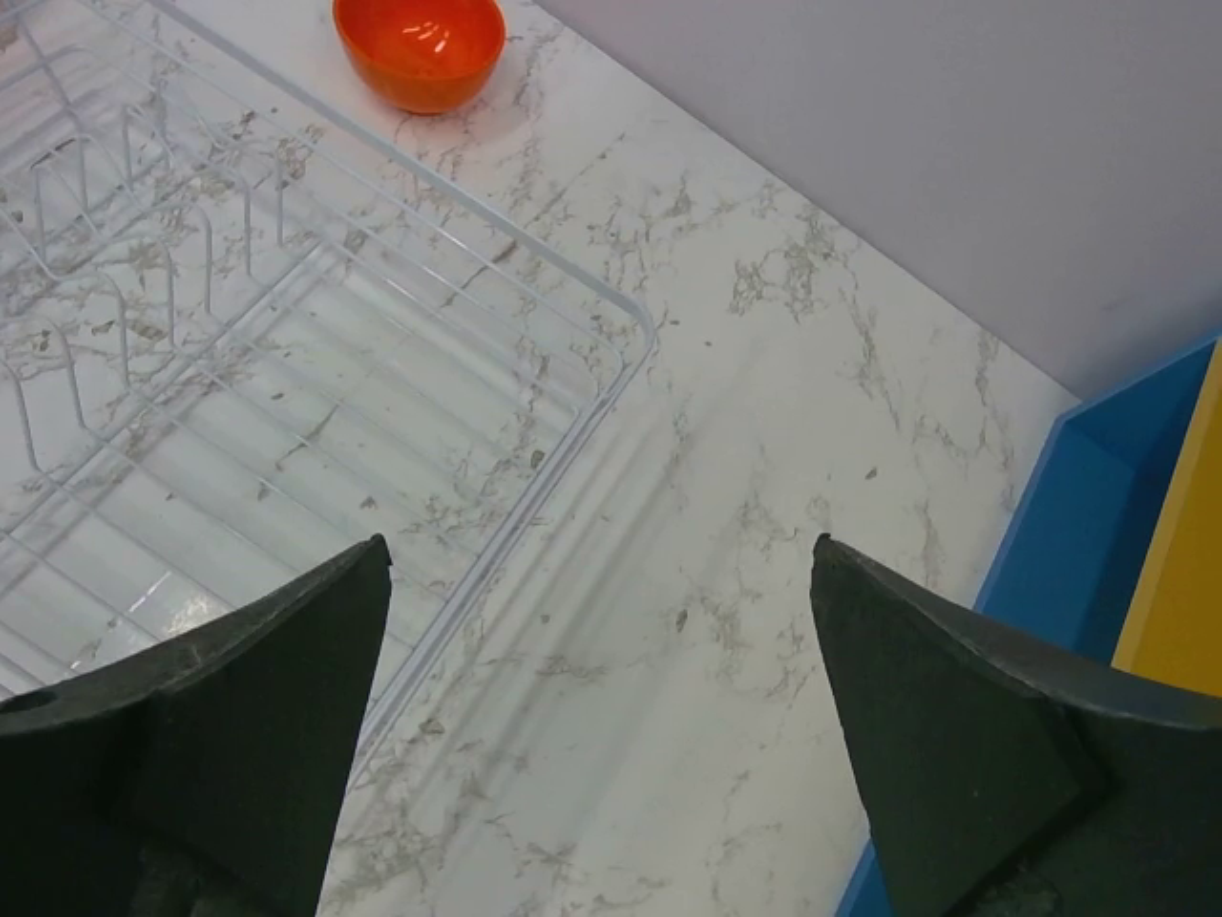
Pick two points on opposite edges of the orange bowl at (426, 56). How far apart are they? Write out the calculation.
Physical span ≈ 9.7 cm
Edges: (350, 57), (497, 57)
Span in the image = 497 - 350 = 147 px
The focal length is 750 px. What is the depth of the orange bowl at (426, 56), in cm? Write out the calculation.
Depth = focal length · physical span / span in the image = 750 · 9.7 / 147 = 49.5 cm
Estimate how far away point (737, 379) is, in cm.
51.0
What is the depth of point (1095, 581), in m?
0.500
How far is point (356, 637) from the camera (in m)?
0.131
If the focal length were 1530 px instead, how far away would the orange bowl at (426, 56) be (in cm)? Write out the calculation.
Depth = focal length · physical span / span in the image = 1530 · 9.7 / 147 = 101.0 cm
